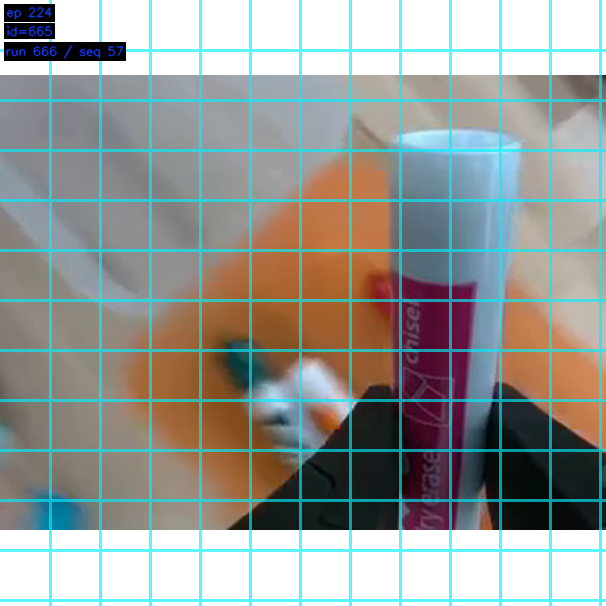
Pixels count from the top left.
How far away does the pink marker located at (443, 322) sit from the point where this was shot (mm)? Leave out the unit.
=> 80
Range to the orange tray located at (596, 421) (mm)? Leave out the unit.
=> 265
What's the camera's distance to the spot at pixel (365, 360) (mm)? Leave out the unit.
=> 274
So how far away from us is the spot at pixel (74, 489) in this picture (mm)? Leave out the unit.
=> 263
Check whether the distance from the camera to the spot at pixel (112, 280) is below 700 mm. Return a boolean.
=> True
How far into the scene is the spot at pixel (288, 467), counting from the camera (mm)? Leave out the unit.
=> 263
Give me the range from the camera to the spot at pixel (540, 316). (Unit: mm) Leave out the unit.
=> 279
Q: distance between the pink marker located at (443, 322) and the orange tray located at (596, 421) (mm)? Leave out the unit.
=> 228
